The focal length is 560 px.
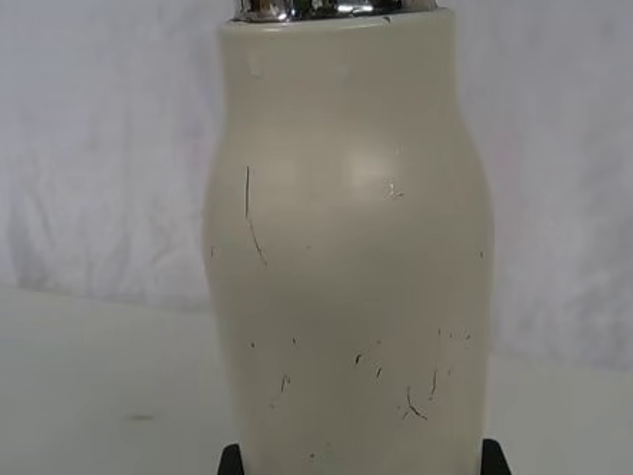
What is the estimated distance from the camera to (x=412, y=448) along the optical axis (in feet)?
0.415

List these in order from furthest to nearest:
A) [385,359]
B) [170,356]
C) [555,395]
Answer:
1. [170,356]
2. [555,395]
3. [385,359]

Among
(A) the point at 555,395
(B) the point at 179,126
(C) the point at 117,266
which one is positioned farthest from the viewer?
(C) the point at 117,266

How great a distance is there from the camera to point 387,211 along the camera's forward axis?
0.345ft

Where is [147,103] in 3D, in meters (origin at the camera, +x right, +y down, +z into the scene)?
(-0.173, -0.137, 0.596)

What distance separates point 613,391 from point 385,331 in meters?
0.419

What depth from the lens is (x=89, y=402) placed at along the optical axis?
1.450ft

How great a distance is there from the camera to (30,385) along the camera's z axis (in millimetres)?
469

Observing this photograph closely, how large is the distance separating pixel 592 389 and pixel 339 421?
1.329ft

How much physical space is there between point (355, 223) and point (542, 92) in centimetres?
42.1

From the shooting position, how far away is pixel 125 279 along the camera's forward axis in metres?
0.687

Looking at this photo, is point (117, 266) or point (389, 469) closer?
point (389, 469)

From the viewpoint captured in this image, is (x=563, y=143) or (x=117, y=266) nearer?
(x=563, y=143)

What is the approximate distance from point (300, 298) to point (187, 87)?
0.505m

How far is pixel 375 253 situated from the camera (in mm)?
106

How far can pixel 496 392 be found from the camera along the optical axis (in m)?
0.451

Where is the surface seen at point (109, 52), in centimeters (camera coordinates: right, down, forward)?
(-21.0, -18.7, 59.3)

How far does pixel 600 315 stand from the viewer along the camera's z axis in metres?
0.504

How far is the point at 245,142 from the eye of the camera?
0.363 feet

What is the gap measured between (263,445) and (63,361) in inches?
17.00

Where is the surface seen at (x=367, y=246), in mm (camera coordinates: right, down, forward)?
(10, 2, 106)

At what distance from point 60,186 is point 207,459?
424mm
